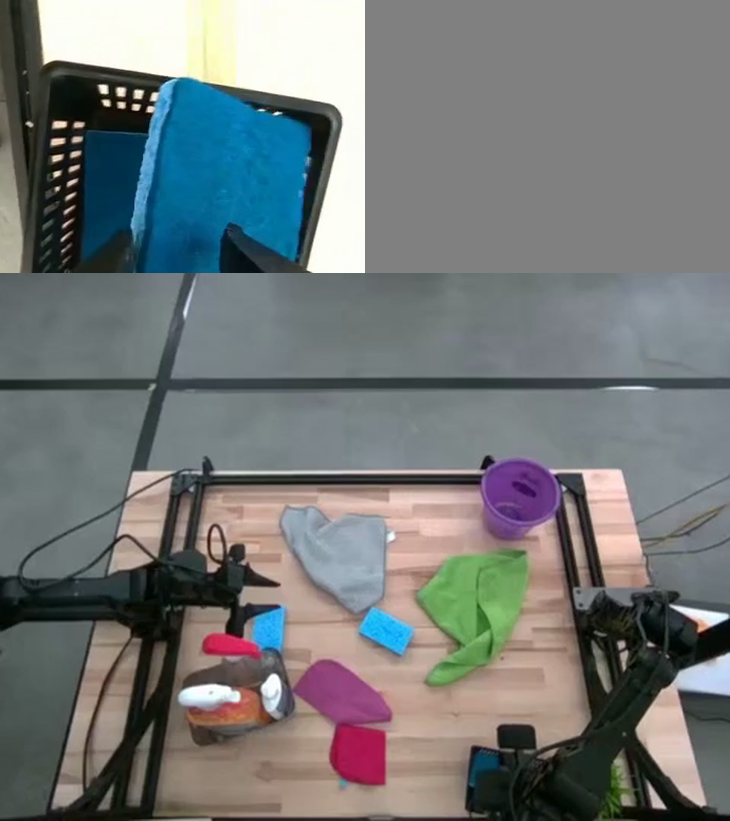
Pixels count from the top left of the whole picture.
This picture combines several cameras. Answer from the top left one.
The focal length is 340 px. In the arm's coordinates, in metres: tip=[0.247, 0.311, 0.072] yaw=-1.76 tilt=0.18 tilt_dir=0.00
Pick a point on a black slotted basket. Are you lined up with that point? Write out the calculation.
Black slotted basket: at (51, 159)
Going straight down, the gripper lands at: (182, 247)
Gap right in the image ≈ -0.050 m
Gap up in the image ≈ 0.024 m
Image right, in the arm's axes = (cos(yaw), sin(yaw)) = (cos(-1.76), sin(-1.76)) = (-0.188, -0.982)
Image up, in the arm's axes = (-sin(yaw), cos(yaw)) = (0.982, -0.188)
Move = gap right × image right + gap up × image up = -0.050 × (-0.188, -0.982) + 0.024 × (0.982, -0.188) = (0.033, 0.045) m
Goal = tip + move = (0.247, 0.311) + (0.033, 0.045) = (0.280, 0.356) m
Length of the move = √(0.033² + 0.045²) = 0.056 m
Lined up (within 0.02 m)? 0.056 ≥ 0.02, so no
